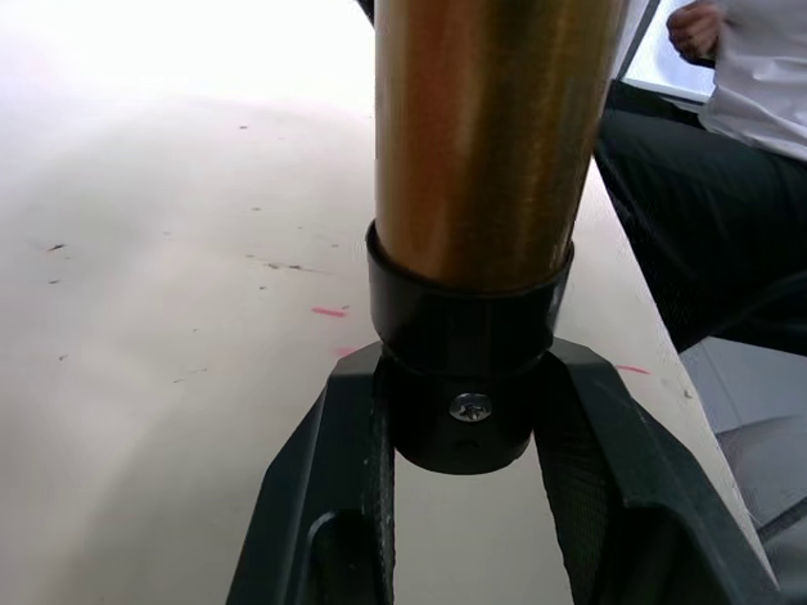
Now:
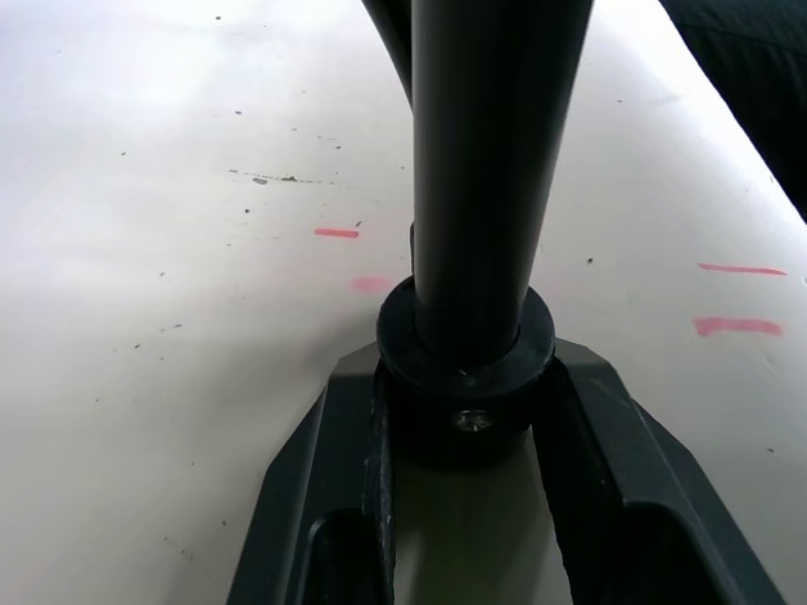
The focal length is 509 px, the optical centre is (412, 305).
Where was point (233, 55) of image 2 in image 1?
[255, 161]
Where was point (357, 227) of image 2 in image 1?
[344, 310]
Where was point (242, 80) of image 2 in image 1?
[261, 182]
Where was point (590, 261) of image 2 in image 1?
hidden
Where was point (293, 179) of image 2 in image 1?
[298, 267]
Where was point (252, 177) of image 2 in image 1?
[266, 263]
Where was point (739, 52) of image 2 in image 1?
[669, 183]
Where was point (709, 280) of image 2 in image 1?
hidden
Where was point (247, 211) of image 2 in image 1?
[261, 288]
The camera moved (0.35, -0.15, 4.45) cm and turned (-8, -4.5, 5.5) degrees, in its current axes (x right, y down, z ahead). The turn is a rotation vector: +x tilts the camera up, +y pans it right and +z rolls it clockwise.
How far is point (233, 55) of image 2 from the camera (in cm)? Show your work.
Same point in image 1: (255, 161)
Lens distortion: small
With the camera's turn undone = (255, 161) rotated by (8, 4.5, -5.5) degrees = (275, 100)
Disparity in y = 100 − 55 = 45 px
Pixels from centre = 100 − 305 = -205 px
Depth = (focal length × move down − pixels from centre × move ahead) ÷ disparity = (509 × (-0.15) − (-205) × 4.45) ÷ 45 = (-76.35 − (-912.25)) ÷ 45 = 835.9 ÷ 45 = 18.6 cm
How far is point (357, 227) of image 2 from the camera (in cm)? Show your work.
Same point in image 1: (344, 310)
Lens distortion: small
With the camera's turn undone = (344, 310) rotated by (8, 4.5, -5.5) degrees = (381, 243)
Disparity in x = 381 − 357 = 24 px
Pixels from centre = 381 − 412 = -31 px
Depth = (focal length × move right − pixels from centre × move ahead) ÷ disparity = (509 × 0.35 − (-31) × 4.45) ÷ 24 = (178.15 − (-137.95)) ÷ 24 = 316.1 ÷ 24 = 13.2 cm
